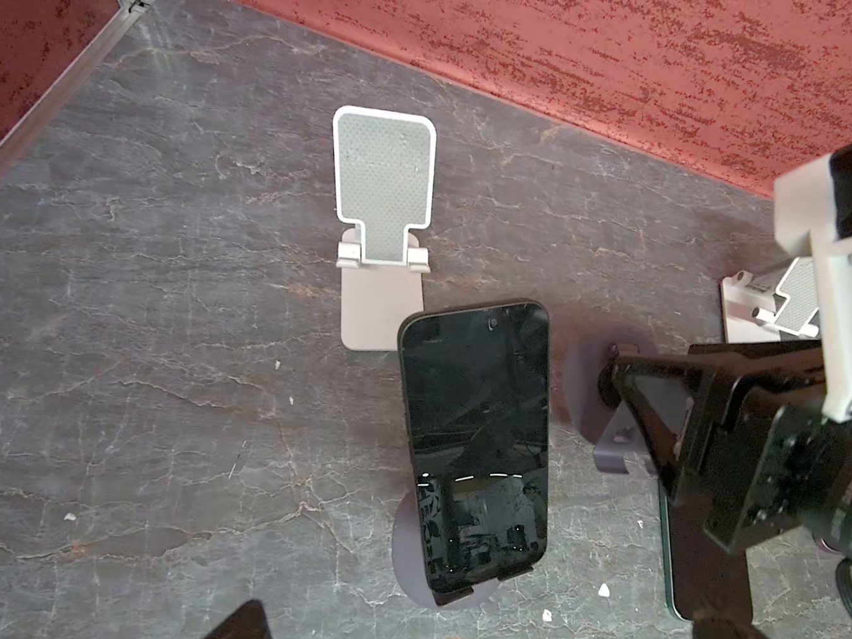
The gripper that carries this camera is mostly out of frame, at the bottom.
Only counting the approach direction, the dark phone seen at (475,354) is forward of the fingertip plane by 4.5 inches.
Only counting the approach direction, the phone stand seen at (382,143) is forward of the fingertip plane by 10.0 inches.
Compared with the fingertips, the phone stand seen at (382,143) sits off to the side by 2.6 inches to the left.
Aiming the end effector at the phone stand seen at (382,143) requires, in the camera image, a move up.
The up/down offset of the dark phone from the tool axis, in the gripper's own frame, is 0.3 inches up.
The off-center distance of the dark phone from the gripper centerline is 0.1 inches to the left.
